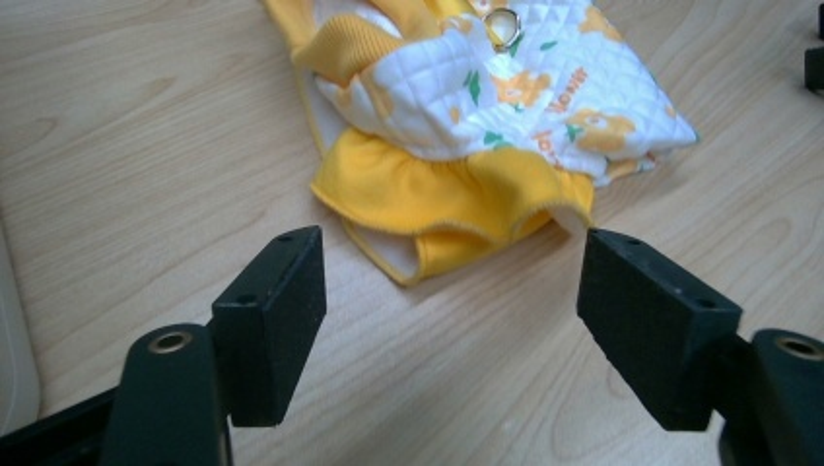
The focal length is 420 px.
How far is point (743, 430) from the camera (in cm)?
6.1
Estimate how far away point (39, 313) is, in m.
0.14
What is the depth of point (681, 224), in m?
0.18
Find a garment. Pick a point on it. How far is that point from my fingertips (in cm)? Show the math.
Where the fingertips would meet: pixel (448, 261), depth ~ 11.4 cm
Garment: pixel (473, 136), depth ~ 14.8 cm
Forward = object depth - fingertip depth = 14.8 - 11.4 = 3.4 cm
Right of the fingertips ~ 1.2 cm
Down from the fingertips ~ -4.1 cm
Total distance = sqrt(forward**2 + right**2 + down**2) = sqrt(3.4**2 + 1.2**2 + (-4.1)**2) = 5.5 cm
